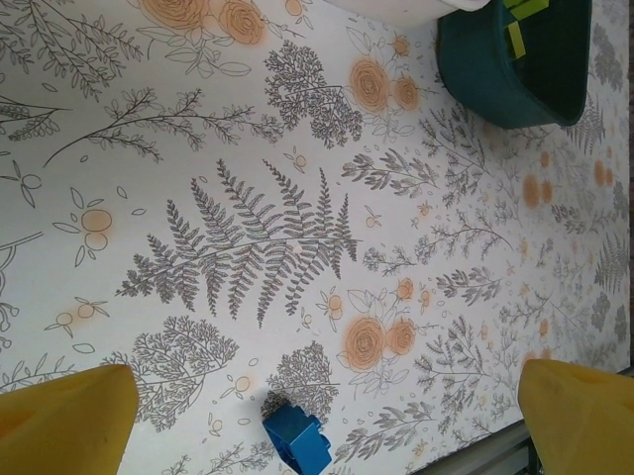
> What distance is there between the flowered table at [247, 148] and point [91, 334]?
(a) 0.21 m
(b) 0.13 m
(b) 0.13 m
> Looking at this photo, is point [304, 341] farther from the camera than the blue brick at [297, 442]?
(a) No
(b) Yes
(b) Yes
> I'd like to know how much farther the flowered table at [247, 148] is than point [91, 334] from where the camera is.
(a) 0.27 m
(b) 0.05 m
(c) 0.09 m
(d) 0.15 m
(b) 0.05 m
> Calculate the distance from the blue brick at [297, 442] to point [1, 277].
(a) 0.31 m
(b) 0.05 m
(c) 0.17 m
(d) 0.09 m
(c) 0.17 m
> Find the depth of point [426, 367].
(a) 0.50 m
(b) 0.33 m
(b) 0.33 m
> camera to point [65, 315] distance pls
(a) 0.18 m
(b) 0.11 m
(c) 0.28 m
(a) 0.18 m
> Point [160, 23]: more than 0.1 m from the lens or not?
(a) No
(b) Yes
(b) Yes
